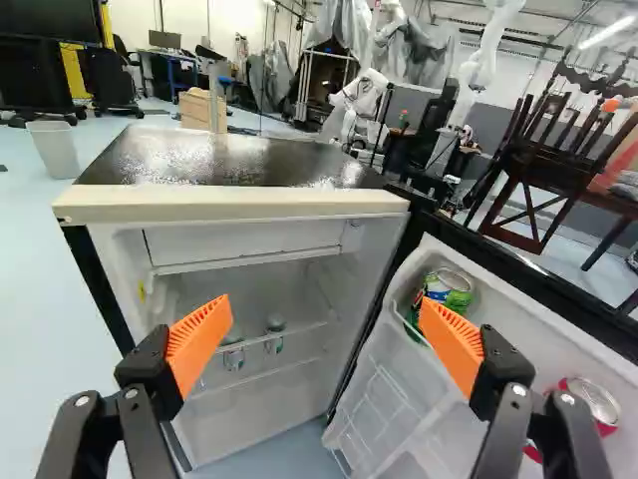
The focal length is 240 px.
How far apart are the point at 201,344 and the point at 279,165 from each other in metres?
0.355

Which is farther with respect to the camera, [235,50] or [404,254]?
[235,50]

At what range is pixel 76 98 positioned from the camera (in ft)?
11.166

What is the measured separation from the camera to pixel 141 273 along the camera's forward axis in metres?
0.320

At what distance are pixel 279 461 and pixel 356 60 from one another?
553.7 cm

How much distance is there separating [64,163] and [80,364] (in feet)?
6.117

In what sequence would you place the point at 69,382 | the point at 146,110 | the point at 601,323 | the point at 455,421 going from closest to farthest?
the point at 601,323
the point at 455,421
the point at 69,382
the point at 146,110

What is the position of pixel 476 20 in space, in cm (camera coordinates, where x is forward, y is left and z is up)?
(537.0, -341.8, 537.9)

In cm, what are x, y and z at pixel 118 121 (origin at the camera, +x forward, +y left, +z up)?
(349.2, 319.9, 195.0)

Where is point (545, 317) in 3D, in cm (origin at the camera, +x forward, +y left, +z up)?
(26.3, -24.2, -7.6)

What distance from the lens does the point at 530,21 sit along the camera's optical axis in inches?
201.91

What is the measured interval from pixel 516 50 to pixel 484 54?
6.443m

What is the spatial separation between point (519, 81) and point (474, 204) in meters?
5.843

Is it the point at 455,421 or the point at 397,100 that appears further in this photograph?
the point at 397,100

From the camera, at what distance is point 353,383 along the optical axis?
0.518m

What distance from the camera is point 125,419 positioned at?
0.301 ft

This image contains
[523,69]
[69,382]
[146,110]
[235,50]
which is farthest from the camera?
[235,50]

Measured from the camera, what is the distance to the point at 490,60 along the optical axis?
4.684 ft

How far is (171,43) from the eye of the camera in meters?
4.706

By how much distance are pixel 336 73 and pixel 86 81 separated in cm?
417.1

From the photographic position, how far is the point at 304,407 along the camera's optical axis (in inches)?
29.57

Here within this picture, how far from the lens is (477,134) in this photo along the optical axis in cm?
319.1
